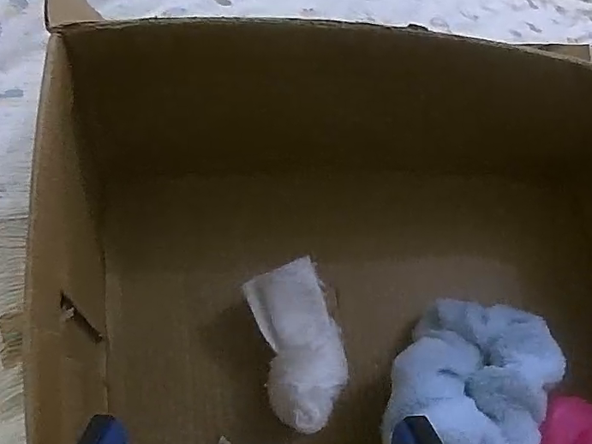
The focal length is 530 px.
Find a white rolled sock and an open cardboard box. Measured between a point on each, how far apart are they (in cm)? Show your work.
White rolled sock: at (300, 345), depth ≈ 21.1 cm
Open cardboard box: at (351, 113), depth ≈ 21.2 cm
Difference across the image ≈ 9.9 cm
Depth difference = 21.2 − 21.1 = 0.1 cm
Straight-line distance = √(difference across the image² + depth difference²) = √(9.9² + 0.1²) = 9.9 cm
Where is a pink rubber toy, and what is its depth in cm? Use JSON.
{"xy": [583, 443], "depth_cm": 20.7}
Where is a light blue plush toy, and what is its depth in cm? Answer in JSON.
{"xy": [471, 378], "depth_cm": 19.6}
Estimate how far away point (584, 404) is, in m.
0.226
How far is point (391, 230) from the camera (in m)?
0.257
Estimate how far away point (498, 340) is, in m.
0.202
